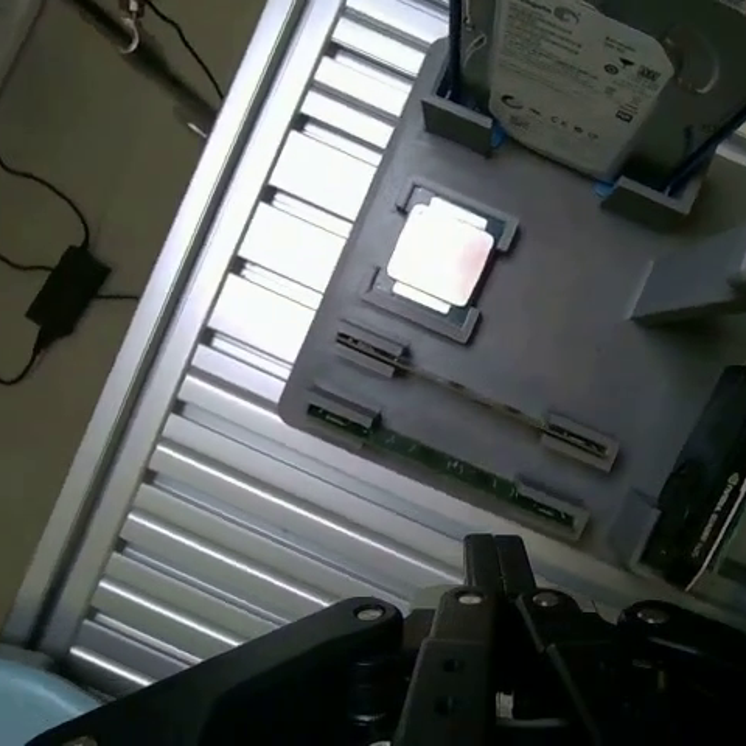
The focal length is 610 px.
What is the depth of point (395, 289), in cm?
29.2
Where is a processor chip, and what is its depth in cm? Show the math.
Pixel: (440, 255)
Edges: (425, 294), (459, 209)
Size in pixels = sqrt((459 - 425)^2 + (294 - 209)^2) = 92 px
True size ≈ 4.4 cm
Depth = focal length * true size / size in pixels = 610 * 4.4 / 92 = 29.2 cm
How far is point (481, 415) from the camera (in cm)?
30.5
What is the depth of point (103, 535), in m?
0.323
